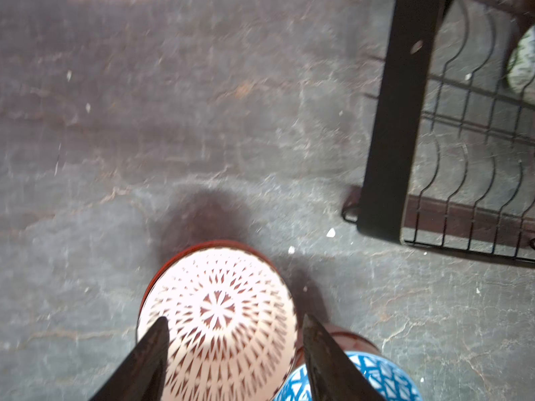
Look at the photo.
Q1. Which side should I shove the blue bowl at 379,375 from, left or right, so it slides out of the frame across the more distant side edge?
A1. Right

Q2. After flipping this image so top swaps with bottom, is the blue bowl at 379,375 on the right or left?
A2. Right

